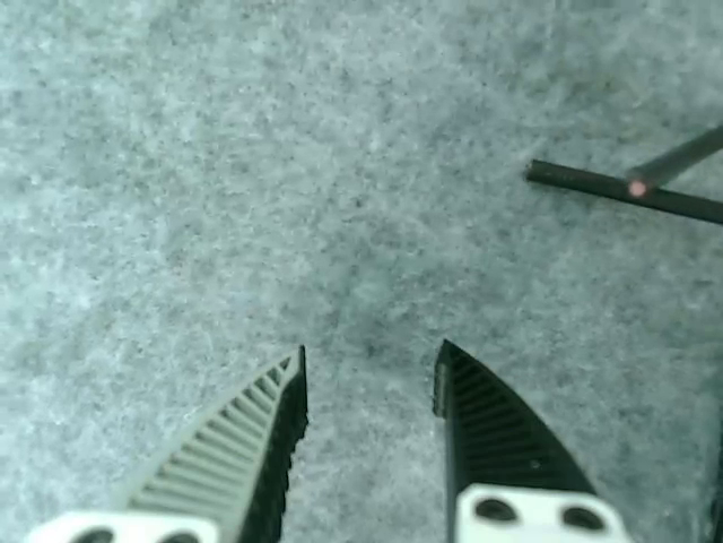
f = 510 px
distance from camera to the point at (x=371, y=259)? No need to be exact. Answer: 5 inches
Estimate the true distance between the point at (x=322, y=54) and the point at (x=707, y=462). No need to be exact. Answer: 6 inches
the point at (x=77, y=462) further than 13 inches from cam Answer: No
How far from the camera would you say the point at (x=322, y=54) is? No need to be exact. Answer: 5 inches
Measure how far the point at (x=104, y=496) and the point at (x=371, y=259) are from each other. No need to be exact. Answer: 4 inches
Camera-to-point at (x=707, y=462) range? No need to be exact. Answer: 6 inches
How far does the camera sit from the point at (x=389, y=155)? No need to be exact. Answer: 5 inches
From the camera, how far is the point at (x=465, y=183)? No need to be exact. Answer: 5 inches
